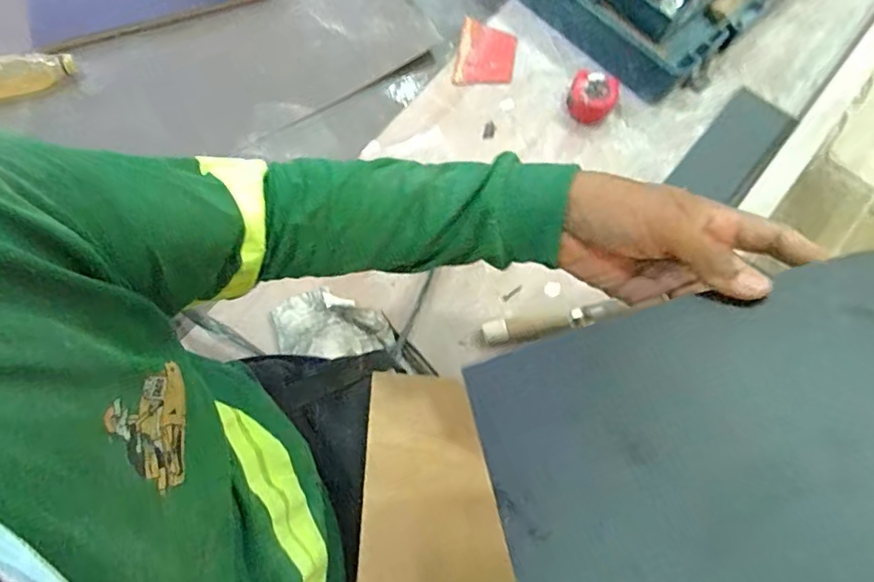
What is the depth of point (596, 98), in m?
0.775
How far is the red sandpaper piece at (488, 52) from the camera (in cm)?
84.7
